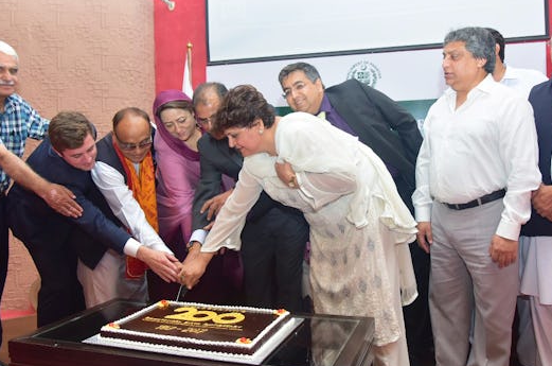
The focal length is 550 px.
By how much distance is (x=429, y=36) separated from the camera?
3549 mm

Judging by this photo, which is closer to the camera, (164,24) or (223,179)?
(223,179)

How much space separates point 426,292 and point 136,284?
141 centimetres

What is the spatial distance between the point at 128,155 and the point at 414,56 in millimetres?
2078

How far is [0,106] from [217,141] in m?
1.01

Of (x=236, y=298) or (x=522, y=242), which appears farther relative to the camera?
(x=236, y=298)

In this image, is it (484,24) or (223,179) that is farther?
(484,24)

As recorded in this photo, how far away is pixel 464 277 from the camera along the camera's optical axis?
2182 millimetres

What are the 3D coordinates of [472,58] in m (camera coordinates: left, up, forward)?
(-0.73, 0.46, 2.03)

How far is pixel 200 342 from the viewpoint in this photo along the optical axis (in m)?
1.45

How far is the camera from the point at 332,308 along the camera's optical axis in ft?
6.67

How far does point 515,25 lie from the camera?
336 cm

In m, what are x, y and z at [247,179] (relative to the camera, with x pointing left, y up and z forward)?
(0.10, 0.01, 1.96)

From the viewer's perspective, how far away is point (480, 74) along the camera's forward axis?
2.05m

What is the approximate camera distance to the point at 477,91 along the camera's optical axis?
6.67ft

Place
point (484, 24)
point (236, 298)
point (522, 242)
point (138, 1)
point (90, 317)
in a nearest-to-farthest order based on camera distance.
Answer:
point (90, 317), point (522, 242), point (236, 298), point (484, 24), point (138, 1)

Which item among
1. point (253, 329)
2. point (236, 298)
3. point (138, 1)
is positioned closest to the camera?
point (253, 329)

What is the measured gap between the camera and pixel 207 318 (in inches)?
66.3

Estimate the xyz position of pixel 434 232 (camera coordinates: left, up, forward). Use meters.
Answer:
(-0.64, -0.20, 2.20)

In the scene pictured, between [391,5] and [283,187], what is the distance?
2239 mm

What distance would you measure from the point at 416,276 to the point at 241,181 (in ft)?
3.79

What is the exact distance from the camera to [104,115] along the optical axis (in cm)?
398

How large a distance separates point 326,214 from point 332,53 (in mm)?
2038
